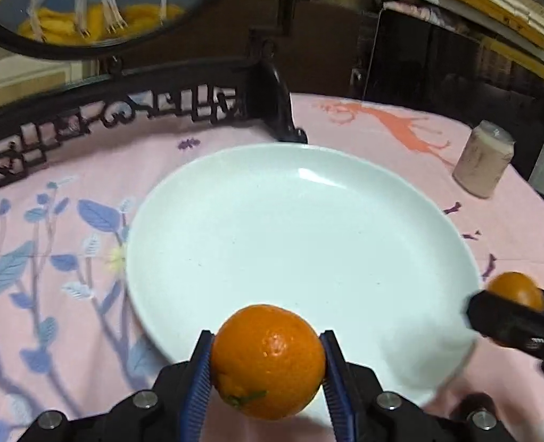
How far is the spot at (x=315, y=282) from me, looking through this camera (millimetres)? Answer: 226
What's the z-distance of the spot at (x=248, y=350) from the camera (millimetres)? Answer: 93
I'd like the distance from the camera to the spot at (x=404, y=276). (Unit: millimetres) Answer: 241
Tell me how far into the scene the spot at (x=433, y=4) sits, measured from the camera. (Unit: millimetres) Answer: 924
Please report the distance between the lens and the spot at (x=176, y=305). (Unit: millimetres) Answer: 191
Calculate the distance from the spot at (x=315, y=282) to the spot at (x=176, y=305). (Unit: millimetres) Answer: 97
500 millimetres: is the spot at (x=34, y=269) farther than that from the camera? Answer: nope
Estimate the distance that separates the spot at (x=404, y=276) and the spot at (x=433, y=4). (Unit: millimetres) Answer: 1215
